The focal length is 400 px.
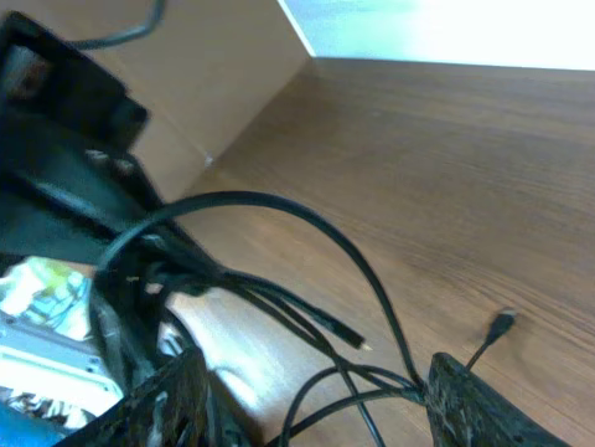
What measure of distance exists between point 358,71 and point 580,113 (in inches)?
20.19

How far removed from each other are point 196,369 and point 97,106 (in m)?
0.141

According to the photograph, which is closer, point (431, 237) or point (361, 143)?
point (431, 237)

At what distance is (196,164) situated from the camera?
1.035 meters

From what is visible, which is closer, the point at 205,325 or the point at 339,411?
the point at 339,411

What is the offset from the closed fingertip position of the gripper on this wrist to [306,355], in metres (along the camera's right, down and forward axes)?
(0.009, 0.155, 0.483)

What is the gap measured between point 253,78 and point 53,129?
0.949 metres

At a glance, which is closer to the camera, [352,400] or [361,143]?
[352,400]

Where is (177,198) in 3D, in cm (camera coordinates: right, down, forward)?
(-30.0, -6.4, 103.7)

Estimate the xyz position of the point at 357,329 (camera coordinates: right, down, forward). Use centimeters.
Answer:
(8.5, 14.8, 55.8)

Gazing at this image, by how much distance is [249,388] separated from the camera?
1.961 feet

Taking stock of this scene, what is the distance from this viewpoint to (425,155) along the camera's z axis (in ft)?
2.229

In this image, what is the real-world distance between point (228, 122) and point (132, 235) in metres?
0.936

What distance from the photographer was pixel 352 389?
20.01 inches

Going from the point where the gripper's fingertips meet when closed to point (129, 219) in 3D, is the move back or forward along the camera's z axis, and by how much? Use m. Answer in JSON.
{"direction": "forward", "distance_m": 0.058}

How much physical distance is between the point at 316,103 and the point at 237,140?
0.773ft

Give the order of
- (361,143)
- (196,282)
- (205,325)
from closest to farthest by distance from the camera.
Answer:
(196,282) → (205,325) → (361,143)

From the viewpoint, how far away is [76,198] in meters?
0.146

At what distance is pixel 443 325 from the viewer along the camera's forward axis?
49.6 cm

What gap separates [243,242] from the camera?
80.3 cm

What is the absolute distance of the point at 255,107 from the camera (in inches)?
42.11

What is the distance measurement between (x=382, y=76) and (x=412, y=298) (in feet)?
1.819

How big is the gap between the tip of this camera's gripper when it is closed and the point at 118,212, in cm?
9.8

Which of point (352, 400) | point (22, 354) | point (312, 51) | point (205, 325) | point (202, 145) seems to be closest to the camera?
point (22, 354)

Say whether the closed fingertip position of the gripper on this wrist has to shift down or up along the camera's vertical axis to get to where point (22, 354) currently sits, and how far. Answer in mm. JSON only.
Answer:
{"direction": "down", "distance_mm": 87}

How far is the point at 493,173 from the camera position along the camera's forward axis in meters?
0.585

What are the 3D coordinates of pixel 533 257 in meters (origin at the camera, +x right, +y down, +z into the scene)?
(0.294, 0.042, 0.483)
